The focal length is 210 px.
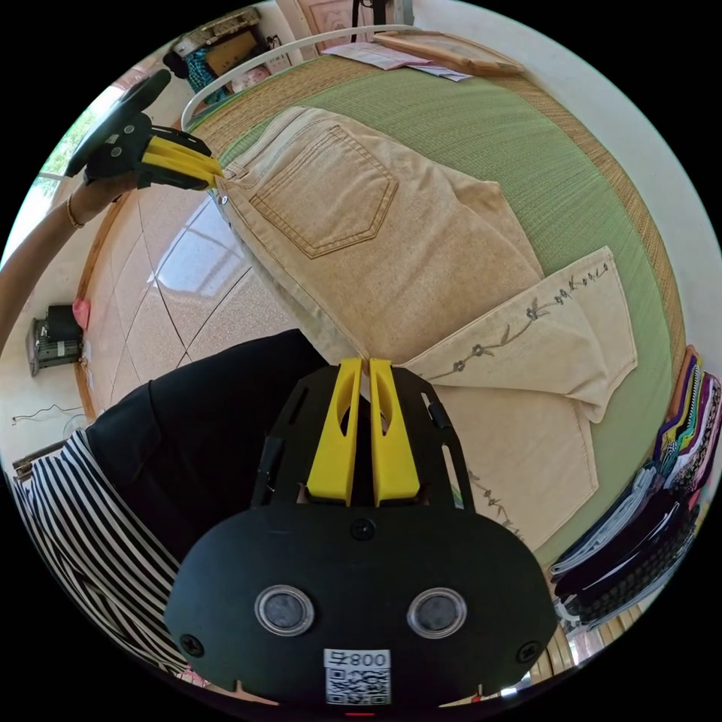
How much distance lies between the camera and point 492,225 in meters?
0.161

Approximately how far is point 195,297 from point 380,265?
1.173 m

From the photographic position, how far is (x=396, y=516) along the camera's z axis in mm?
47

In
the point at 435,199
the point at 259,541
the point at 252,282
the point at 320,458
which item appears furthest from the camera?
the point at 252,282

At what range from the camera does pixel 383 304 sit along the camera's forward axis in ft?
0.572

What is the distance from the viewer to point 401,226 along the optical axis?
0.548 feet

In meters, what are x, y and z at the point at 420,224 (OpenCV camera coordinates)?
(0.052, -0.132, 0.165)

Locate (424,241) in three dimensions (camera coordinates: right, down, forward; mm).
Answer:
(54, -113, 166)

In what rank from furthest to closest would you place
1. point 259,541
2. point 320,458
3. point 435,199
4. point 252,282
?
point 252,282
point 435,199
point 320,458
point 259,541

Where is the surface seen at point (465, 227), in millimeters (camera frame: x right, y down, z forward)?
(97, -134, 162)

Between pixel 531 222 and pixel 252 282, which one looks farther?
pixel 252 282

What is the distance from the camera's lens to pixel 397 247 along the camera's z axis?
0.555 feet

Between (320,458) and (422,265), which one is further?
(422,265)

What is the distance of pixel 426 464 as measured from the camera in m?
0.066

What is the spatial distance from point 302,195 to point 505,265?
216 millimetres

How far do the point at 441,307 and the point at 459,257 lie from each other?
0.175 ft

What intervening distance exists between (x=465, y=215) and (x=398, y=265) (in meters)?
0.090

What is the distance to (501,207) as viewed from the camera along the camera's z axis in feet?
0.518

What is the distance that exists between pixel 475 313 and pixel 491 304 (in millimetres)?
20

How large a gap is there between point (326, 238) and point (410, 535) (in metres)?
0.211

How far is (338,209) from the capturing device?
167mm

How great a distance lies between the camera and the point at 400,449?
7.1cm

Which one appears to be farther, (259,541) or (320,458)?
(320,458)
